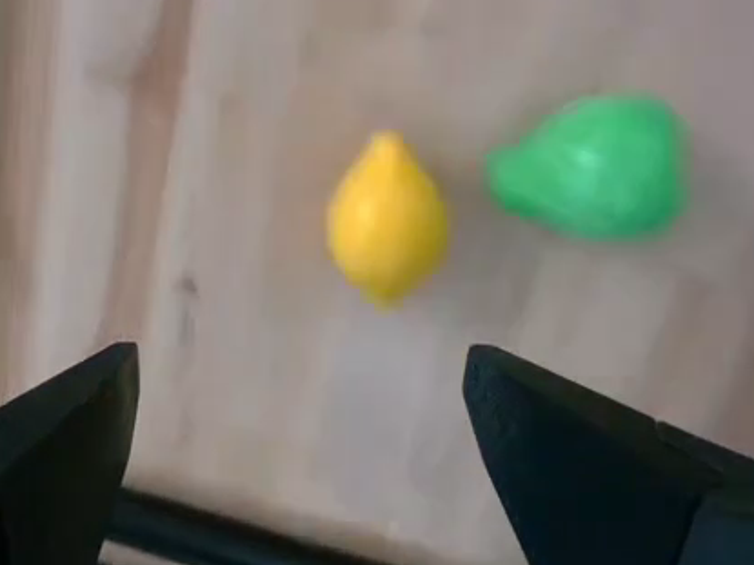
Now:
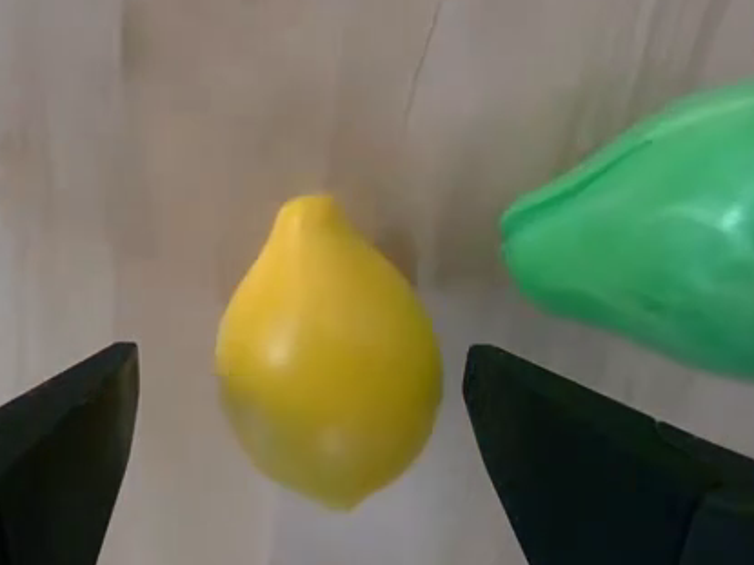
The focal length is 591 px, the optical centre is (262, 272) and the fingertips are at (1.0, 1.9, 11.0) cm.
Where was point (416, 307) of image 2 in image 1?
[440, 198]
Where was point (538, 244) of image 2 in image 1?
[507, 170]
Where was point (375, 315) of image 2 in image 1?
[419, 201]
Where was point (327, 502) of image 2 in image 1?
[379, 295]
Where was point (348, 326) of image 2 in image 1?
[405, 205]
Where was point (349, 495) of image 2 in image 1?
[391, 293]
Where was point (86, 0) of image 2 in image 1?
[286, 26]
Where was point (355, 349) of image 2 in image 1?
[407, 218]
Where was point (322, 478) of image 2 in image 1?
[378, 282]
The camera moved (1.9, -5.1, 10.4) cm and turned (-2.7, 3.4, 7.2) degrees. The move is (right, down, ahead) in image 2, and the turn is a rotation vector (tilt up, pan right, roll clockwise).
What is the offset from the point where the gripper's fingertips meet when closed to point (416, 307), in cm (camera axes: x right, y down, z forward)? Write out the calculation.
Match in image 1: (440, 198)
Lens distortion: small
Without the rotation = (440, 198) rotated by (2.7, -3.4, -7.2) degrees = (391, 152)
Parallax in y = 152 - 307 = -155 px
Pixels from centre = 152 - 272 = -120 px
Depth = (focal length * move down - pixels from centre * move ahead) / parallax = (591 * (-5.1) - (-120) * 10.4) / (-155) = (-3014.1 - (-1248)) / (-155) = -1766.1 / (-155) = 11.4 cm
Right of the camera = (x - centre x) * depth / focal length = (416 - 262) * 11.4 / 591 = 3.0 cm
Down from the camera = (y - centre y) * depth / focal length = (307 - 272) * 11.4 / 591 = 0.7 cm
Offset = (right, down, depth) - fingertips = (3.0, 0.7, 11.4) - (1.0, 1.9, 11.0) = (2.0, -1.2, 0.4) cm
Between the fingers? maybe
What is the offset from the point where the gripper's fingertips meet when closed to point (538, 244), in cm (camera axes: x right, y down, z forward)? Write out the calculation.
Match in image 1: (507, 170)
Lens distortion: small
Without the rotation = (507, 170) rotated by (2.7, -3.4, -7.2) degrees = (453, 116)
Parallax in y = 116 - 244 = -128 px
Pixels from centre = 116 - 272 = -156 px
Depth = (focal length * move down - pixels from centre * move ahead) / parallax = (591 * (-5.1) - (-156) * 10.4) / (-128) = (-3014.1 - (-1622.4)) / (-128) = -1391.7 / (-128) = 10.9 cm
Right of the camera = (x - centre x) * depth / focal length = (538 - 262) * 10.9 / 591 = 5.1 cm
Down from the camera = (y - centre y) * depth / focal length = (244 - 272) * 10.9 / 591 = -0.5 cm
Offset = (right, down, depth) - fingertips = (5.1, -0.5, 10.9) - (1.0, 1.9, 11.0) = (4.1, -2.4, -0.1) cm
Between the fingers? no
